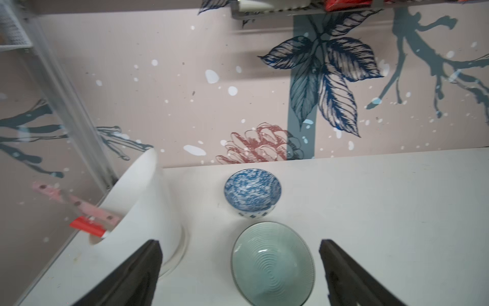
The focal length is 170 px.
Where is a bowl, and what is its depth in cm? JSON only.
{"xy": [273, 264], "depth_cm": 26.1}
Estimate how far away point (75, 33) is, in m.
0.363
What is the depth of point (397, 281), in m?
0.255
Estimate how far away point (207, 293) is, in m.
0.255
